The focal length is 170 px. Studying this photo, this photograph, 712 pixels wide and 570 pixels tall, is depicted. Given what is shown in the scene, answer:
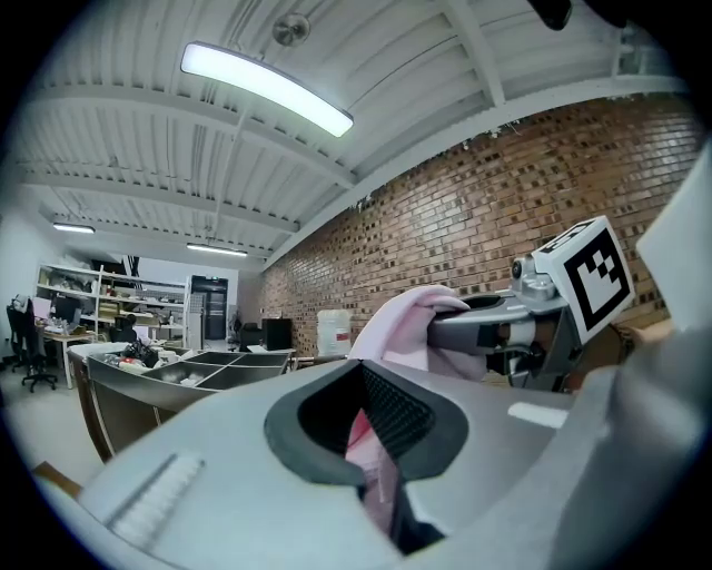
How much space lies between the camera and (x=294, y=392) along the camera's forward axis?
2.54 inches

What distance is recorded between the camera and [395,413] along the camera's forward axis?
7.2 centimetres

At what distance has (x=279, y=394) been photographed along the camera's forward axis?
0.202 feet

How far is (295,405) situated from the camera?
5.5 centimetres

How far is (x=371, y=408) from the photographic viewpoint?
0.09m

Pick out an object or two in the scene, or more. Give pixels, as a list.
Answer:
- cloth (374, 462)
